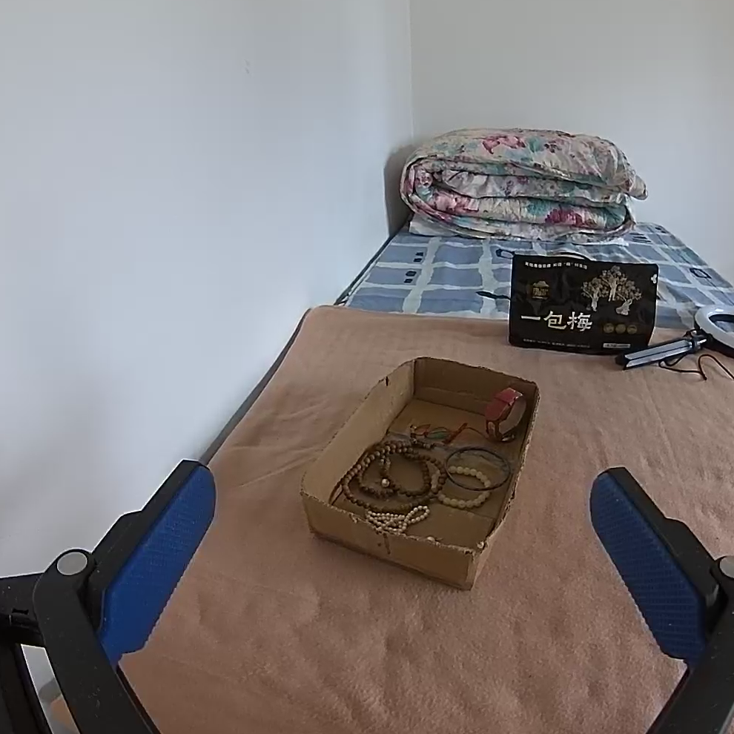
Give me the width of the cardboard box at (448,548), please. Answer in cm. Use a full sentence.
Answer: The width across the cardboard box at (448,548) works out to 19.0 cm.
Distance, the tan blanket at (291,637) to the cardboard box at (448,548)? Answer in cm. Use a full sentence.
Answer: In the real scene, the tan blanket at (291,637) and the cardboard box at (448,548) are separated by 15.1 cm, point to point.
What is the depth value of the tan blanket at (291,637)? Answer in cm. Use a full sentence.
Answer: Along the camera's viewing axis, the tan blanket at (291,637) is 30.7 cm out.
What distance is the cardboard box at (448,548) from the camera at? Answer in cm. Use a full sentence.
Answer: The depth of the cardboard box at (448,548) is 31.9 cm.
